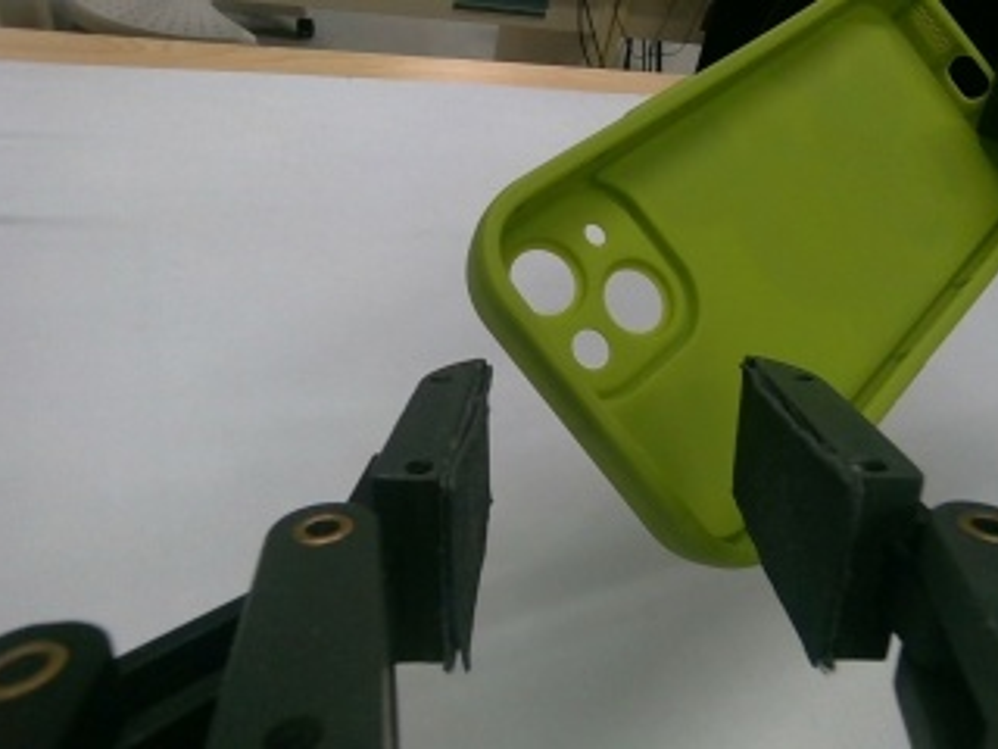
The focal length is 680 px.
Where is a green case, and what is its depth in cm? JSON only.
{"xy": [787, 220], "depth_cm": 14.4}
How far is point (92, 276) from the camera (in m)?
0.229
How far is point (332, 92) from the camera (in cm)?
36.8
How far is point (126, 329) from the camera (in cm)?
21.5
